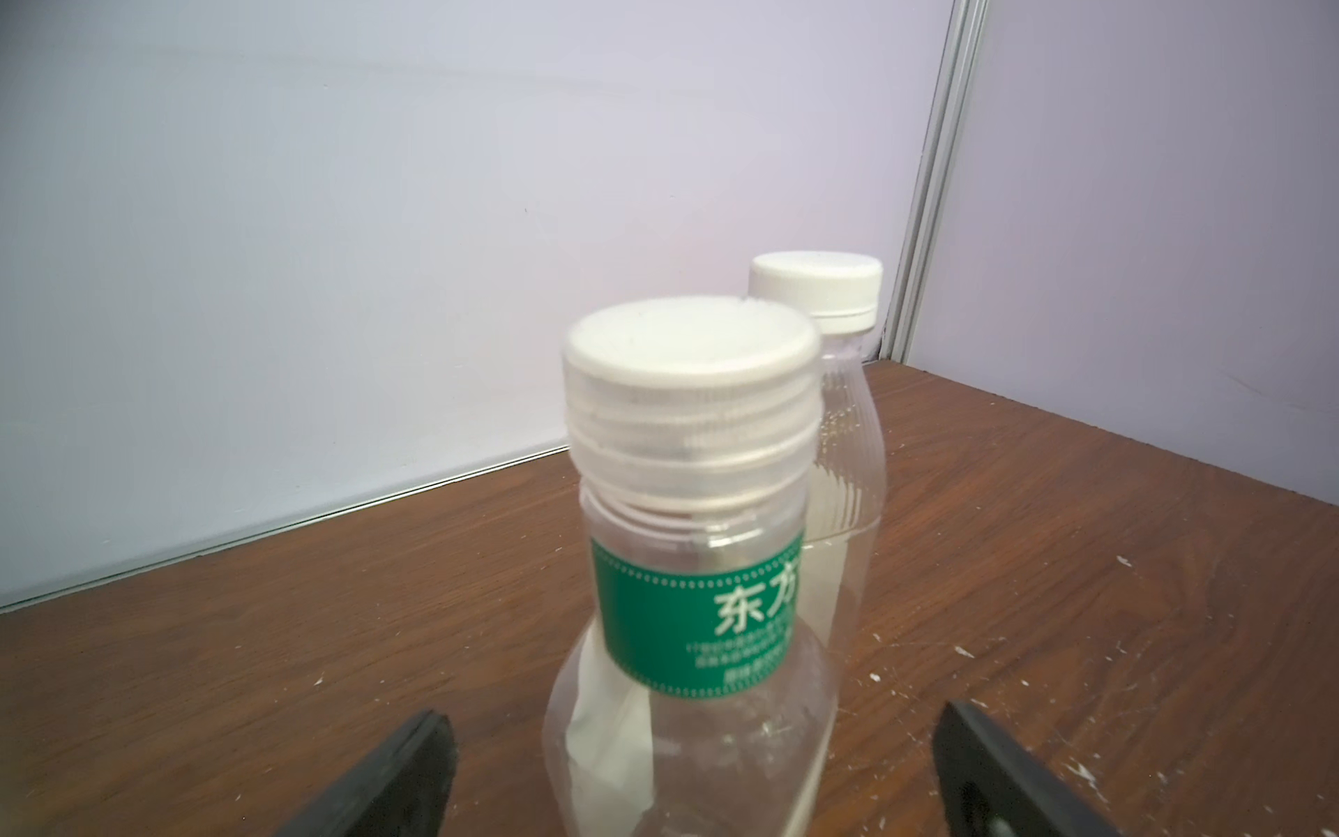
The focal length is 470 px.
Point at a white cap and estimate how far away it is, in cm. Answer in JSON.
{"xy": [820, 283], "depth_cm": 13.4}
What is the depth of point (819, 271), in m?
0.133
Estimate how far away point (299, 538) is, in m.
0.359
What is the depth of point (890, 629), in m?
0.280
